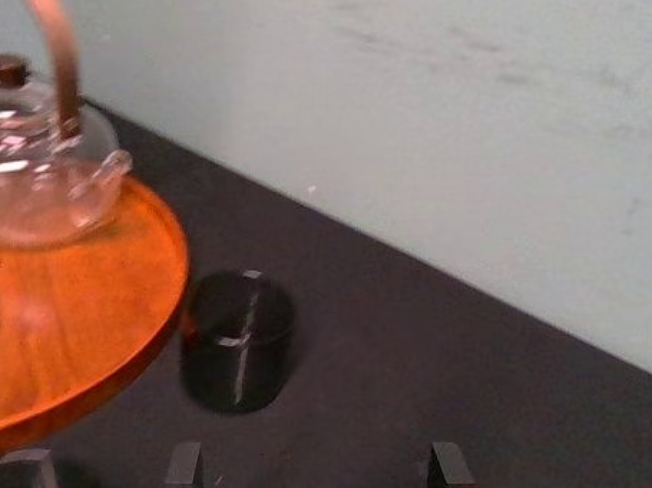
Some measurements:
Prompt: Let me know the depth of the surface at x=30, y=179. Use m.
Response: It's 0.381 metres away.

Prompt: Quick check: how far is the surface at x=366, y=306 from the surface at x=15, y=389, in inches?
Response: ~9.6 inches

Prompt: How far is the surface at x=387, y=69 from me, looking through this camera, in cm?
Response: Roughly 47.2 centimetres.

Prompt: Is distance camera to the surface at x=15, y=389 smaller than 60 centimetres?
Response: yes

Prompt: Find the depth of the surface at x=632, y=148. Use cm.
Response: That's 39.8 centimetres.

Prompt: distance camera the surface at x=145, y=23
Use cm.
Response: Around 59.9 centimetres.

